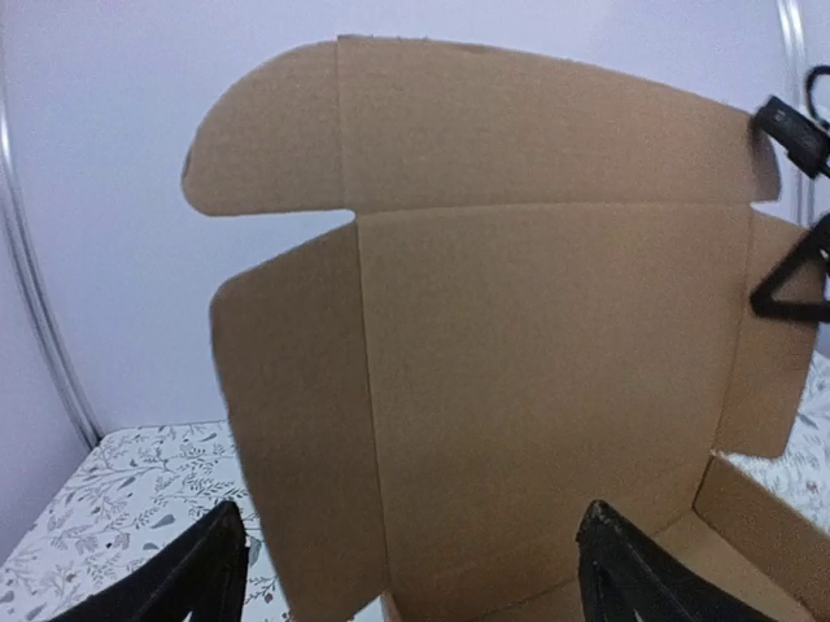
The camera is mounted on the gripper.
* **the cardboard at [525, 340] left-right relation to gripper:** right
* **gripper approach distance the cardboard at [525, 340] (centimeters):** 9
